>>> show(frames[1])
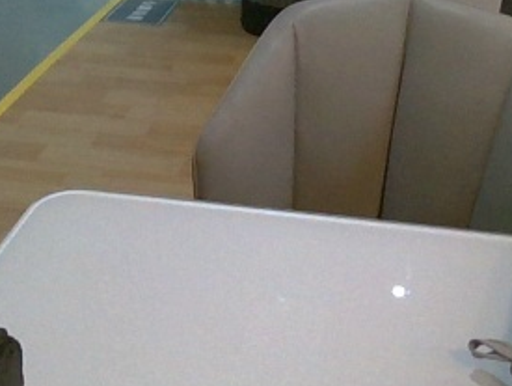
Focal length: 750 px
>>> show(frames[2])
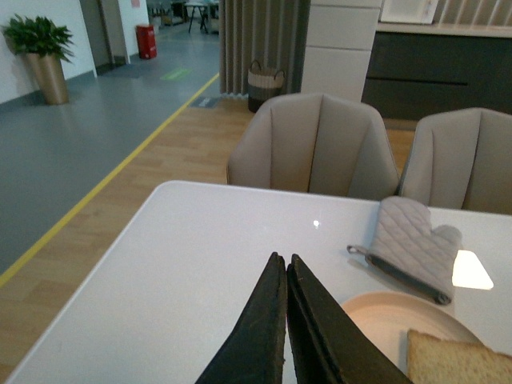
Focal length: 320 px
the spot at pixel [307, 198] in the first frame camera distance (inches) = 35
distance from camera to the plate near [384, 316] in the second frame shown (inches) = 19
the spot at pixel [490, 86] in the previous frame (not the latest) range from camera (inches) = 33
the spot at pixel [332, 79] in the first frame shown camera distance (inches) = 34
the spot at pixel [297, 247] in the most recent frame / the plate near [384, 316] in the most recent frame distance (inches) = 8
